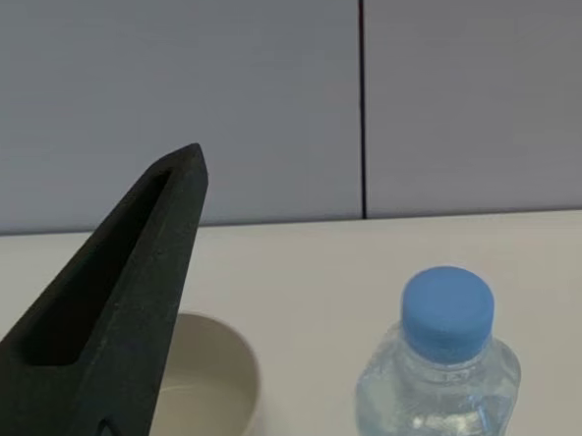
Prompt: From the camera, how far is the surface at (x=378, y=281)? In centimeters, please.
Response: 48.1 centimeters

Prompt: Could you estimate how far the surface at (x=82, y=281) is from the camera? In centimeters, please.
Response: 9.3 centimeters

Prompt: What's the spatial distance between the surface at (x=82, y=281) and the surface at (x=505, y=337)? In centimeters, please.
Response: 38.3 centimeters

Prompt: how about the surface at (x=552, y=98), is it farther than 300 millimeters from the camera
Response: yep

